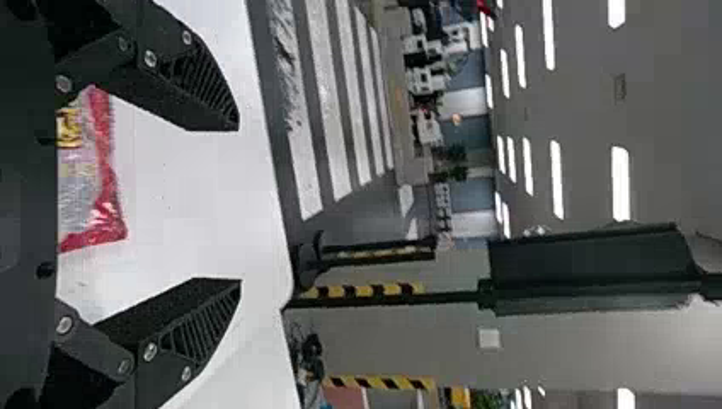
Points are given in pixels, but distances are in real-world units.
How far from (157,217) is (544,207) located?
7638mm

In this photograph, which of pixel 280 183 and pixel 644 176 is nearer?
pixel 280 183

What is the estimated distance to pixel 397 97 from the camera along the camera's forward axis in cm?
717.7

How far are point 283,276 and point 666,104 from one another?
3.393 meters

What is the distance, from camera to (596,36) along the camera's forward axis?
4.013m

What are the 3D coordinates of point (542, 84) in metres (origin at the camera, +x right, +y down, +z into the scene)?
(3.072, -2.077, 6.440)

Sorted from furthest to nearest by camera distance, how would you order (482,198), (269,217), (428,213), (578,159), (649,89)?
(482,198)
(428,213)
(578,159)
(649,89)
(269,217)

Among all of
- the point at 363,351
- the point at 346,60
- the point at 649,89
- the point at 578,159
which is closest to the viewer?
the point at 363,351

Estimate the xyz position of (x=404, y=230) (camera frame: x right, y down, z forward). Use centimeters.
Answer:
(71.4, 53.3, 705.9)

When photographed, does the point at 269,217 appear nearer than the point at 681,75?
Yes

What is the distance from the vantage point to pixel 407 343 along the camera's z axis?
2.438m

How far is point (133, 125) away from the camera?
383mm

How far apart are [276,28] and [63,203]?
2.521m

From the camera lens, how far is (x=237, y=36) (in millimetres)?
590

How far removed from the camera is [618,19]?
3450 millimetres

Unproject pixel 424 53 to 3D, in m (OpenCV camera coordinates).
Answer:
(1.402, -3.610, 8.920)

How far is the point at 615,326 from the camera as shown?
83.14 inches

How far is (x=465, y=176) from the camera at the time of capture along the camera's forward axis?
15.114 meters

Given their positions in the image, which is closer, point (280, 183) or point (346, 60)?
point (280, 183)

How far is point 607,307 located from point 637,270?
0.661 feet

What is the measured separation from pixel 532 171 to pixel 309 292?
22.091ft

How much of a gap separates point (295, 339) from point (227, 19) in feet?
6.897

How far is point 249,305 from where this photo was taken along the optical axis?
55.6cm
